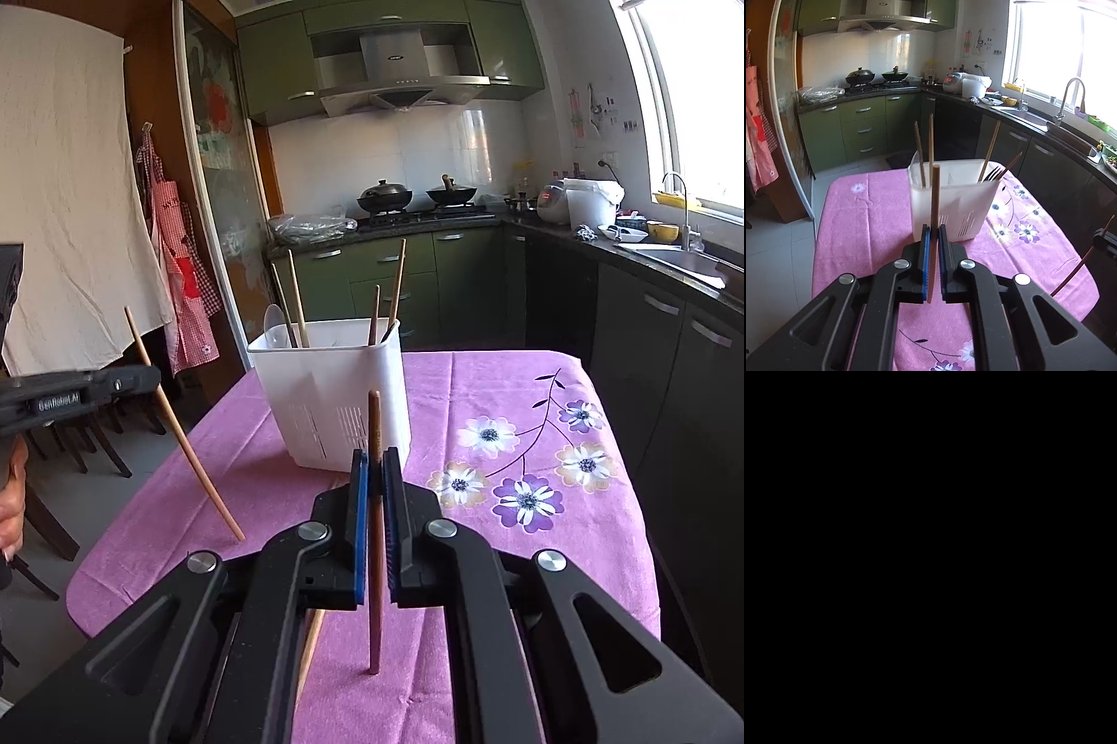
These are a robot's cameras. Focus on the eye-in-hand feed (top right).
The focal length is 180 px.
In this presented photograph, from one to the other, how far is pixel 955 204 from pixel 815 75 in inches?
84.39

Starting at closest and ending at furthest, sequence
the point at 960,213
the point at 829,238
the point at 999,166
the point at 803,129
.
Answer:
the point at 960,213
the point at 829,238
the point at 999,166
the point at 803,129

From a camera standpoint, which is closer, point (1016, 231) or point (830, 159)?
point (1016, 231)

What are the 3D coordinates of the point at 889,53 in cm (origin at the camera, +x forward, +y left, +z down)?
(167.4, 52.6, -162.6)

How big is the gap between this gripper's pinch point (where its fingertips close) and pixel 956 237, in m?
0.220

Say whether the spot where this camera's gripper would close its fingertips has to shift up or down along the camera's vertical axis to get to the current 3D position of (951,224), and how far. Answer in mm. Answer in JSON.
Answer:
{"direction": "down", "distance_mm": 32}

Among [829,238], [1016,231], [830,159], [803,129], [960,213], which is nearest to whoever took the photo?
[960,213]

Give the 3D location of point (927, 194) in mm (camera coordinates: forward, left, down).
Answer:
(237, 5, 12)

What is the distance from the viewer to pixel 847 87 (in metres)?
1.634

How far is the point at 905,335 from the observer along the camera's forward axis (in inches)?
7.65

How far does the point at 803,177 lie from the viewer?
118.5 cm

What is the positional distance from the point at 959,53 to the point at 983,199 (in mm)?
2136

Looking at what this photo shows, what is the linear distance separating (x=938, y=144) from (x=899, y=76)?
2.923ft

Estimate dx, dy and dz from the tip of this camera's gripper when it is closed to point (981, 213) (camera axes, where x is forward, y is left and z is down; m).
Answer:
(0.169, -0.087, 0.012)

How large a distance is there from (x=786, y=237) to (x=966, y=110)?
1.756 meters

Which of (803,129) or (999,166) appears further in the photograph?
(803,129)

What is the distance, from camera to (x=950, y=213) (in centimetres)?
27.7

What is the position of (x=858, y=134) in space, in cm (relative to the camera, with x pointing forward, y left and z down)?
(161.5, 74.3, -51.6)

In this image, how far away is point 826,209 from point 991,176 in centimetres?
39.2

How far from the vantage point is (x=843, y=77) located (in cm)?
155.0

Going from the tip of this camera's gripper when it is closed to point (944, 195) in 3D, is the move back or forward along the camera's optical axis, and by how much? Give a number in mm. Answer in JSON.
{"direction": "forward", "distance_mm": 117}

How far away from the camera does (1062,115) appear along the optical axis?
2.969 feet

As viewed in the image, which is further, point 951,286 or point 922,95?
point 922,95

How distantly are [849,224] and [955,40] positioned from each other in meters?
2.228

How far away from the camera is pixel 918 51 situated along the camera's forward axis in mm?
1839

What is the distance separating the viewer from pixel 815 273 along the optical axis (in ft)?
0.836

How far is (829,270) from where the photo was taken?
0.267 metres
